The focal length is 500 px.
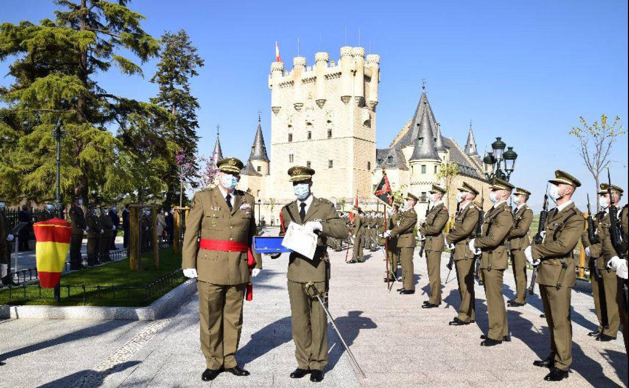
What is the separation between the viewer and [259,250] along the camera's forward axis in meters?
5.97

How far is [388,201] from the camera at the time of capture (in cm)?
1398

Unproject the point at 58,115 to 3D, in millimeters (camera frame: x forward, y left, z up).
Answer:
(21516, 11024, 3399)

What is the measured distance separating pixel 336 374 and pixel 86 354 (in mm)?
3156

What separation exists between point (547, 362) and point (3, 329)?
300 inches

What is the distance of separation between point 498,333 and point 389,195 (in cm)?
819

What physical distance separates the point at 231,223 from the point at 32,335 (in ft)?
12.5

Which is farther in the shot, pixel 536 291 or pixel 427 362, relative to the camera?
pixel 536 291

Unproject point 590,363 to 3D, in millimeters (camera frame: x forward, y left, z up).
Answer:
(6281, -3478, -2134)

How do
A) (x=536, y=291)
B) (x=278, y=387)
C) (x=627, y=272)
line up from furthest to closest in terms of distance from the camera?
(x=536, y=291) → (x=278, y=387) → (x=627, y=272)

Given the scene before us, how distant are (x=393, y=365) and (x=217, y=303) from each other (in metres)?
2.25

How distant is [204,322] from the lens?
5699 mm

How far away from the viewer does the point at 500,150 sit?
16.6 m

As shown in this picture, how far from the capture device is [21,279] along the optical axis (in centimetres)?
1241

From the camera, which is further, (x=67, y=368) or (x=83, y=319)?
(x=83, y=319)

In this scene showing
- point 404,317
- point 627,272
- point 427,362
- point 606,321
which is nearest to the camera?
point 627,272

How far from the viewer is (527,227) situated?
33.1 ft

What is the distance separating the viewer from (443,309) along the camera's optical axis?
389 inches

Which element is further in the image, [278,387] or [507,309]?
[507,309]

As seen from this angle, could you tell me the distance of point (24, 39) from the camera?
2070cm

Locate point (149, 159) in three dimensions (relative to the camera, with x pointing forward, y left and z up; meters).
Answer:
(27.23, 9.00, 1.88)

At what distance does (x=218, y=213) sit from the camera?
5.75 m

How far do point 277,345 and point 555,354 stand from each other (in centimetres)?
353
